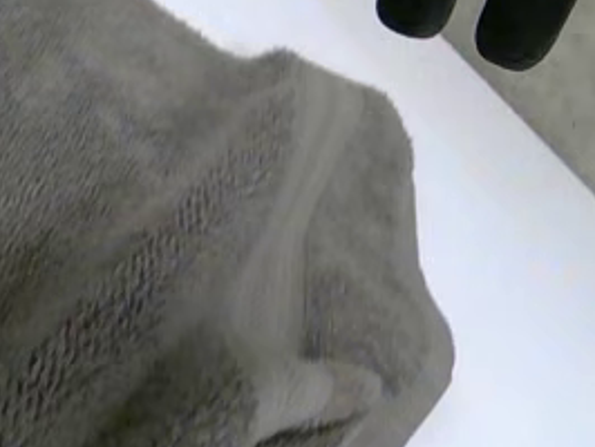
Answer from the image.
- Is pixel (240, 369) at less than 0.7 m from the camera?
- yes
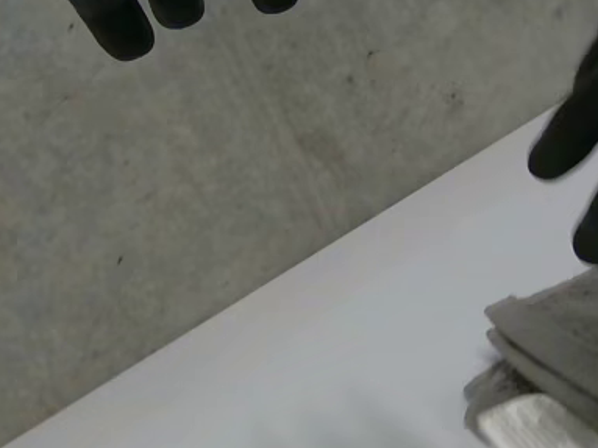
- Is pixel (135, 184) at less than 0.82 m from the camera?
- yes
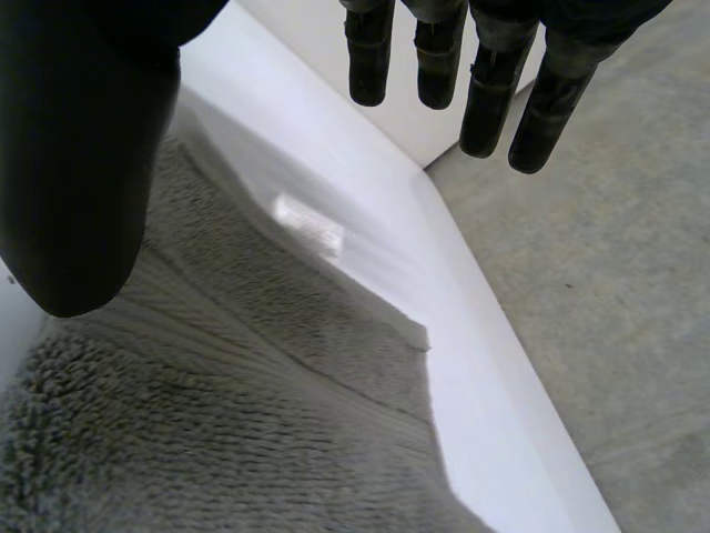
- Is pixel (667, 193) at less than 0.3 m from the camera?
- no
